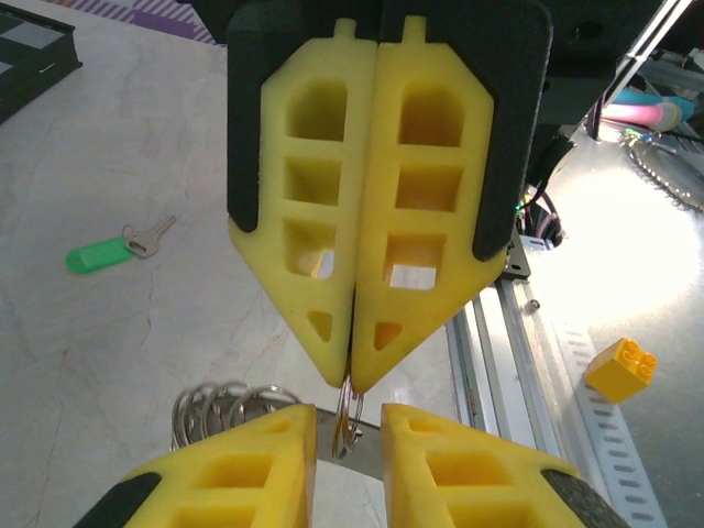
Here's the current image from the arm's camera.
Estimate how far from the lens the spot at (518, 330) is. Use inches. 15.6 inches.
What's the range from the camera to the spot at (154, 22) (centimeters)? 64.5 centimeters.
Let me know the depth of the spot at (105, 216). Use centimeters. 36.2 centimeters.
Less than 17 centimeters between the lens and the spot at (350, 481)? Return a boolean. False
